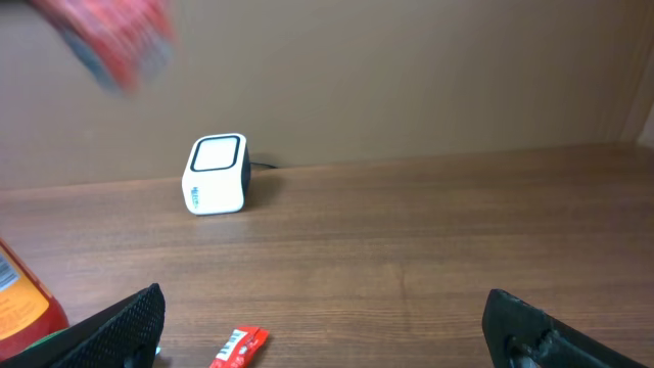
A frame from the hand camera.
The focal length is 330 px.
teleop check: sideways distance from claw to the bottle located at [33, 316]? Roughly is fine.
It comes to 9in left.
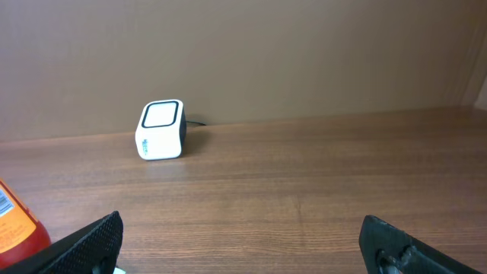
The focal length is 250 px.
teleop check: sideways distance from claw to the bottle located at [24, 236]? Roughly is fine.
It comes to 9in left.
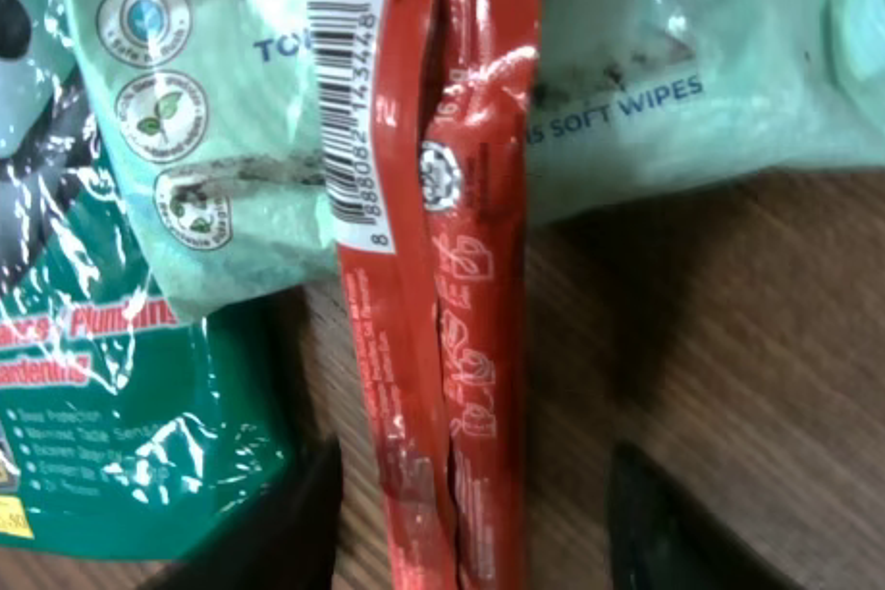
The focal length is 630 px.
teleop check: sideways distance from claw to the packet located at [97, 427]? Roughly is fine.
It comes to 3in left.
